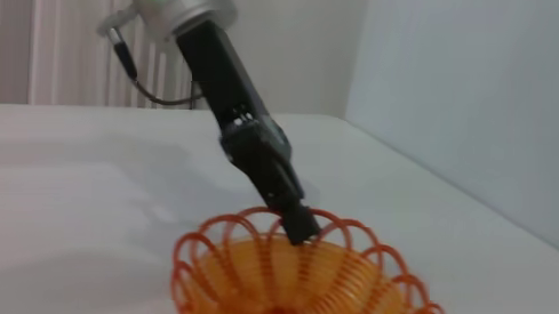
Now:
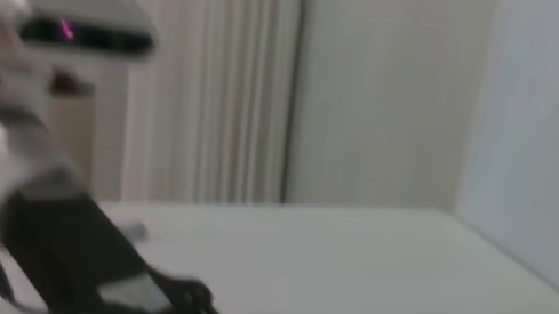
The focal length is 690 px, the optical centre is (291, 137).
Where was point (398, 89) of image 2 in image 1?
[300, 20]
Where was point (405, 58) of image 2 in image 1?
out of view
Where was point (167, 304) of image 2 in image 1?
moved
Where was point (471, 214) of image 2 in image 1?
[362, 117]
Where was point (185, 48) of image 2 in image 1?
out of view
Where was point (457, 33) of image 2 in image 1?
out of view
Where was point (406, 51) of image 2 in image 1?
out of view
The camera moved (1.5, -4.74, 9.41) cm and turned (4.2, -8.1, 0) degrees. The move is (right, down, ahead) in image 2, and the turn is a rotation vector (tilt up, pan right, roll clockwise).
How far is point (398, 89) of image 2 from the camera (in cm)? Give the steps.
Match in image 1: (300, 20)
Lens distortion: small
With the camera's turn undone = (300, 20) rotated by (-4.2, 8.1, 0) degrees = (398, 70)
Shift in y = 70 − 89 = -19 px
Pixels from centre = 70 − 137 = -67 px
Depth = (focal length × move down − pixels from centre × move ahead) / shift = (690 × (-4.74) − (-67) × 9.41) / (-19) = (-3270.6 − (-630.47)) / (-19) = -2640.13 / (-19) = 139.0 cm
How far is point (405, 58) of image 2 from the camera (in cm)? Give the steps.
Match in image 1: out of view, so can't triangulate
Estimated depth ≈ 138.4 cm
